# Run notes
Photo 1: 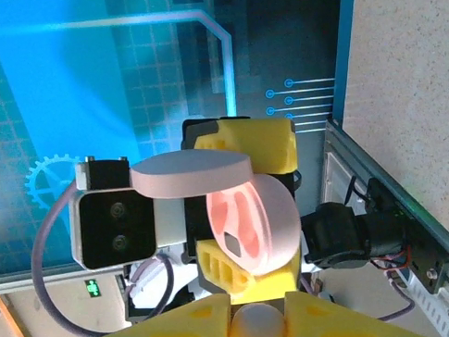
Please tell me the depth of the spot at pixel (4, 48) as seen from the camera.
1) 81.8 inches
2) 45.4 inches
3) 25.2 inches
3
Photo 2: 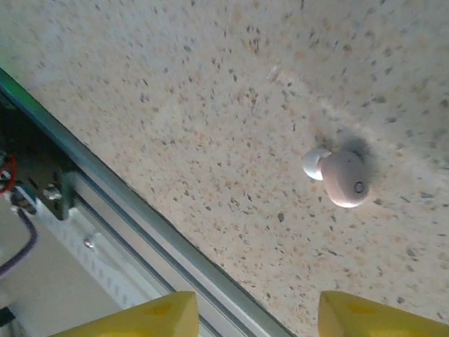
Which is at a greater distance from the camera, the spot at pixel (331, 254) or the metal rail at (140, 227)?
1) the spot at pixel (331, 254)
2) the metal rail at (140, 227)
2
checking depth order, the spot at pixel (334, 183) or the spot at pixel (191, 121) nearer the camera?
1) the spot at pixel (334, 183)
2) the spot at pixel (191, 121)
1
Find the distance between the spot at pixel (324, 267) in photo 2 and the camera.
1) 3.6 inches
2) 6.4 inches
2
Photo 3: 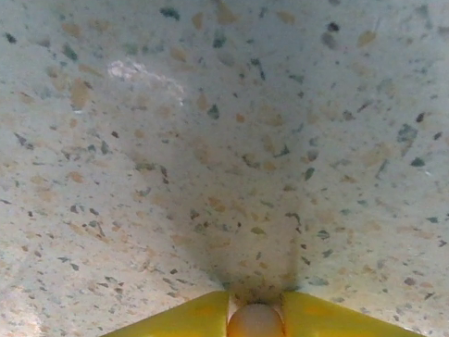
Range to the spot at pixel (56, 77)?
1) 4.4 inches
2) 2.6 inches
2
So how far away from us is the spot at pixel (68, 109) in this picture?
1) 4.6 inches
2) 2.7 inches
2
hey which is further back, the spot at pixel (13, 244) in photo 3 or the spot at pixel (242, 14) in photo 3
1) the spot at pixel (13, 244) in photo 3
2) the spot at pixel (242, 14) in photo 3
1
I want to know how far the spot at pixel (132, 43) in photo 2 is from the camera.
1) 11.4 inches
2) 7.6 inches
2
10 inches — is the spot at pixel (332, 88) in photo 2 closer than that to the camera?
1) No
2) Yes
2
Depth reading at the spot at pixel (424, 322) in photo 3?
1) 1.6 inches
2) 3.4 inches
2
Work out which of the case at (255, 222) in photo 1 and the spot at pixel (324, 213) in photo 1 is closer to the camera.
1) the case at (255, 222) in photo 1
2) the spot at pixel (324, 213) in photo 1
1
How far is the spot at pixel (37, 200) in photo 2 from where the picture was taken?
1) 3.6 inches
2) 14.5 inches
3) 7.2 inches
2
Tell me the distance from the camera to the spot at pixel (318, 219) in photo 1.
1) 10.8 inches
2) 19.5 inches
2
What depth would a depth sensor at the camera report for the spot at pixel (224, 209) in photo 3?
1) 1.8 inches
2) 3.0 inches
2
